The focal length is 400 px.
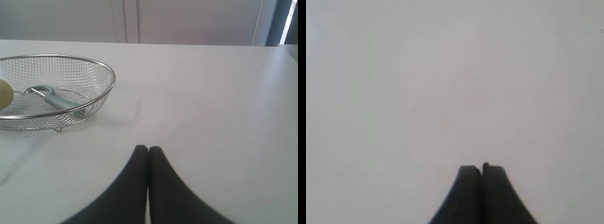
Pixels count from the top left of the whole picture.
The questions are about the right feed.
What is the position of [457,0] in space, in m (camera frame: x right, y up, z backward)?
(0.003, 0.131, -0.463)

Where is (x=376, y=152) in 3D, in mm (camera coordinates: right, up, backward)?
(-63, -32, -325)

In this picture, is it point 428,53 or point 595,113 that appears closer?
point 595,113

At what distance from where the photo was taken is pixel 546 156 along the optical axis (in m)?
0.31

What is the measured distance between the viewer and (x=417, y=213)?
28.4 centimetres

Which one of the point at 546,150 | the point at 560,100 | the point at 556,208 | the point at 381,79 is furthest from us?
the point at 381,79

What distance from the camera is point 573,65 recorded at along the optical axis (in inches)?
14.63

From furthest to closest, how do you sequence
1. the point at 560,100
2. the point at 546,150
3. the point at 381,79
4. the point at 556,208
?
the point at 381,79
the point at 560,100
the point at 546,150
the point at 556,208

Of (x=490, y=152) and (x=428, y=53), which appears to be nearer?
(x=490, y=152)

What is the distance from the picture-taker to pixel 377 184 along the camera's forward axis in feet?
0.99

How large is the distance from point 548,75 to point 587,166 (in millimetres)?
101

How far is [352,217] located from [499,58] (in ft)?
0.65

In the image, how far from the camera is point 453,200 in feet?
0.31

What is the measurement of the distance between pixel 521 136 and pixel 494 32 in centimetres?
14.2

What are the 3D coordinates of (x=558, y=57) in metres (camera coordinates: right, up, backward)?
(0.101, 0.053, -0.381)

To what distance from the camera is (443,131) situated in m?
0.33

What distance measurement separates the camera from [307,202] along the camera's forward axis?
0.30m

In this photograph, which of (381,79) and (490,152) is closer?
(490,152)

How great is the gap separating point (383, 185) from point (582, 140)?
6.22 inches

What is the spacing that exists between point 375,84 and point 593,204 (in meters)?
0.22

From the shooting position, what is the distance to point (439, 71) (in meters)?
0.38

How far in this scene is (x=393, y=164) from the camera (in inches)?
12.40

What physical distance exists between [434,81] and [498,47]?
0.254 feet
